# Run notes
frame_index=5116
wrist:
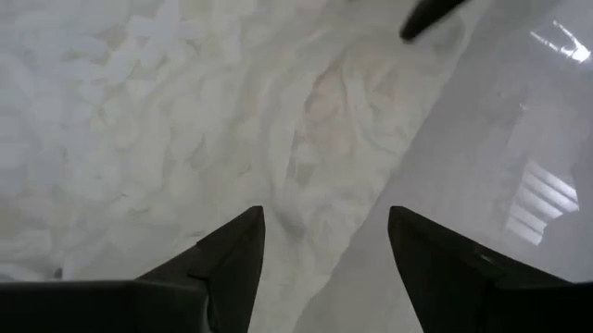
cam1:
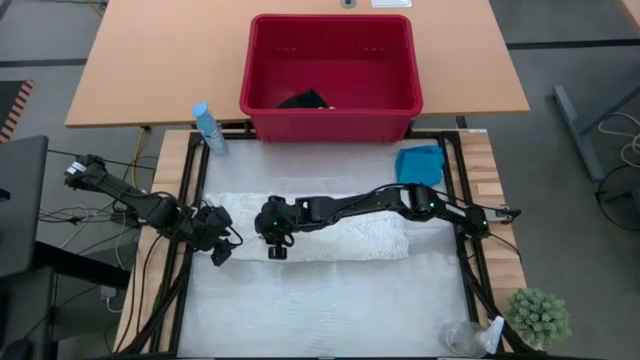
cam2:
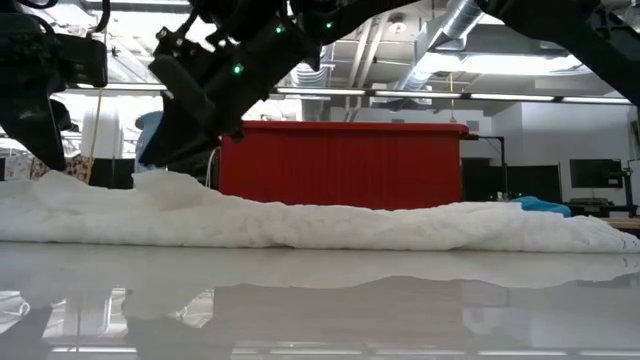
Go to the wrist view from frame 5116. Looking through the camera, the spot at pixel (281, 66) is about 170 millimeters away.
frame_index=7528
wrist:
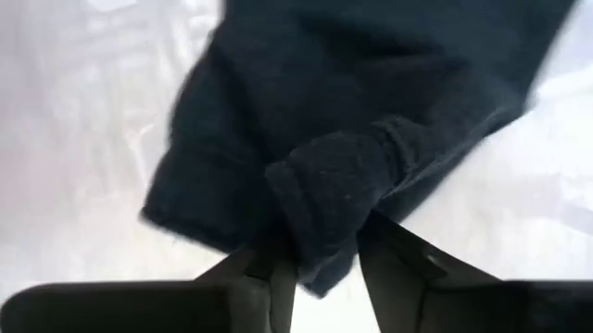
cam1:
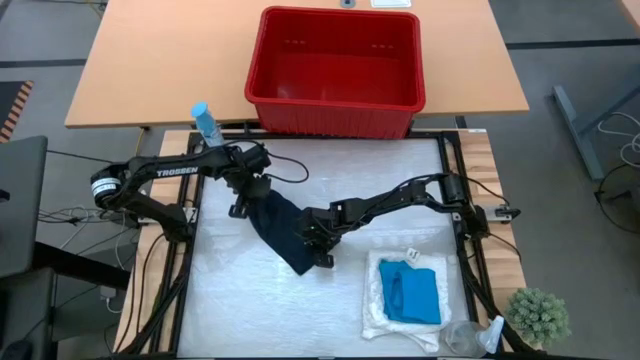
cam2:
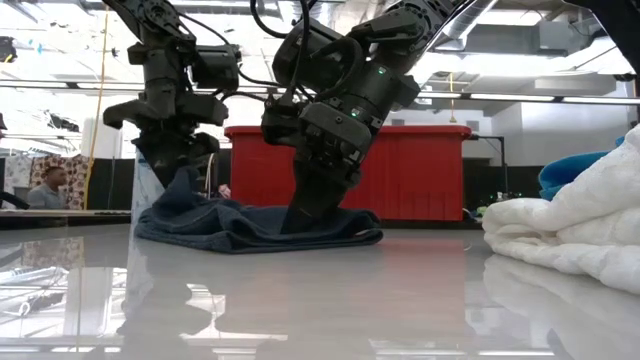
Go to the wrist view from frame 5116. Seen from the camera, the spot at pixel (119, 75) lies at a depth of 144 millimeters.
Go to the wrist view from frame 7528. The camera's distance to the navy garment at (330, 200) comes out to 92 millimeters.
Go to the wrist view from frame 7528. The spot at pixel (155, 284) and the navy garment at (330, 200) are 62 millimeters apart.
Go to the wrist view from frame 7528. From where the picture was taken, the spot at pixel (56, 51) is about 157 millimeters away.
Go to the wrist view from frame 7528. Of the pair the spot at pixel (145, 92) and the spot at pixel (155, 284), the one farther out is the spot at pixel (145, 92).
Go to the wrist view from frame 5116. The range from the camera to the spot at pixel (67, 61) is 139 millimeters.
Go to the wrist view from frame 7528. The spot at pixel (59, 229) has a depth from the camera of 169 millimeters.
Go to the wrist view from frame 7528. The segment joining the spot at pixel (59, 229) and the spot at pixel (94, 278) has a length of 34 millimeters.
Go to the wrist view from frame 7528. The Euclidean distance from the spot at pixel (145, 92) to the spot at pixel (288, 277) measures 134 millimeters.
